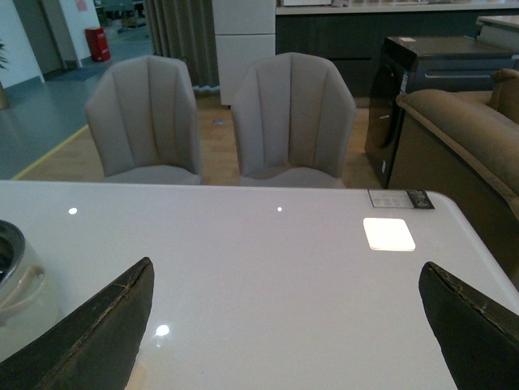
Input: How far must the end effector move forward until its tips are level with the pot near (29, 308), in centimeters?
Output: 18.5cm
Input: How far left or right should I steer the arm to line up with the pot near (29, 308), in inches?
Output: left 11.0in
